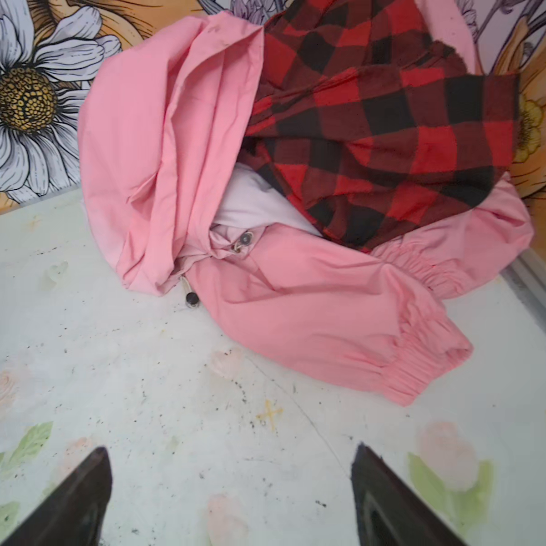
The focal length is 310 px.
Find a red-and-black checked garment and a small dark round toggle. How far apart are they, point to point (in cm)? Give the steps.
Red-and-black checked garment: at (383, 123), depth ≈ 26.9 cm
Small dark round toggle: at (191, 298), depth ≈ 35.6 cm
Difference across the image ≈ 23.3 cm
Depth difference = 35.6 − 26.9 = 8.7 cm
Distance = √(difference across the image² + depth difference²) = √(23.3² + 8.7²) = 24.9 cm
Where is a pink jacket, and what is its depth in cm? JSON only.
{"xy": [298, 321], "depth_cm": 26.1}
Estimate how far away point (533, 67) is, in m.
0.30
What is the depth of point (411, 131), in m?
0.27
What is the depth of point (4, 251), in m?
0.50
